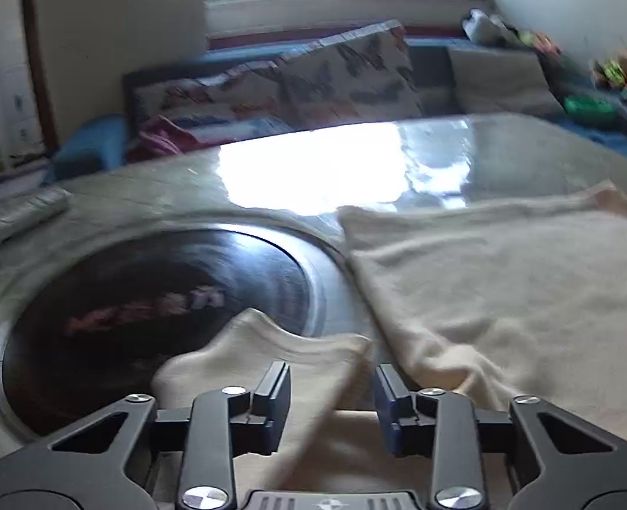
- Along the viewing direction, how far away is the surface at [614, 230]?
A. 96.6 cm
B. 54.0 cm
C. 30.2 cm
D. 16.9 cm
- C
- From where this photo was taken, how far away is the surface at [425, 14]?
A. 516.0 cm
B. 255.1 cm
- B
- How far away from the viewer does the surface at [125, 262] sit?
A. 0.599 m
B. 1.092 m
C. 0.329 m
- C
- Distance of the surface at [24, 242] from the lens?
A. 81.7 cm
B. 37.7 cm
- B
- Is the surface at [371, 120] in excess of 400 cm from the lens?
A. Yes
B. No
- B
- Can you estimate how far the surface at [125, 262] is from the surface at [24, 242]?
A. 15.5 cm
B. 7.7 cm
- A
